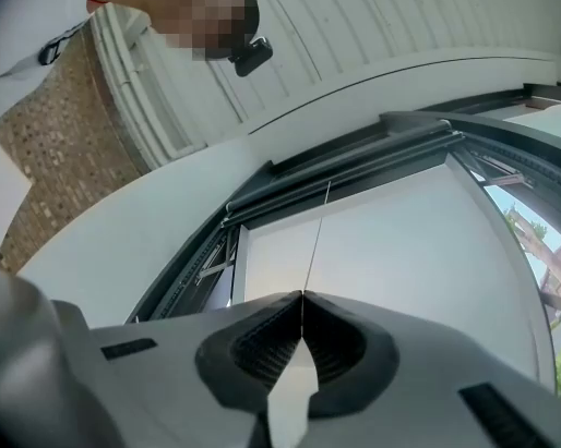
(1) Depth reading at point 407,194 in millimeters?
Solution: Close to 392 mm.
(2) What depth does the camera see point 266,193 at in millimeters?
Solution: Looks like 560 mm.
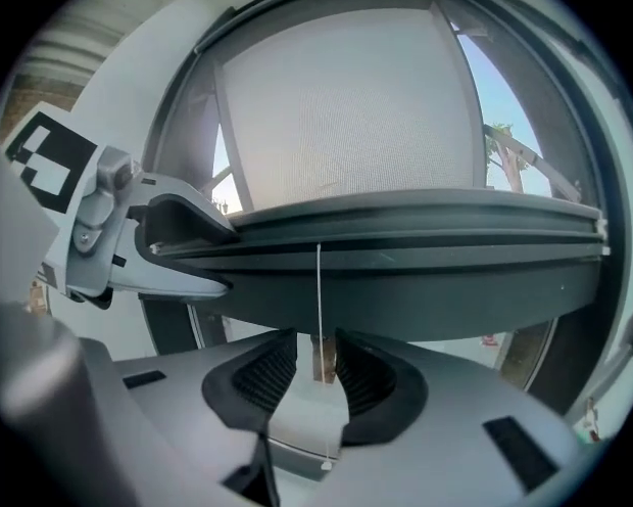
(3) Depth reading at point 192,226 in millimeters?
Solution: Close to 128 mm.
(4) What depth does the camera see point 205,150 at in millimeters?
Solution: Looks like 383 mm.
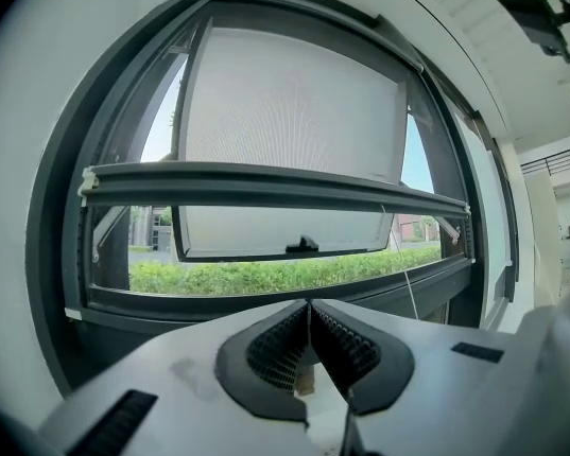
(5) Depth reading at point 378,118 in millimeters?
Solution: Close to 481 mm.
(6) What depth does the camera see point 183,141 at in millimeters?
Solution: Looks like 382 mm.
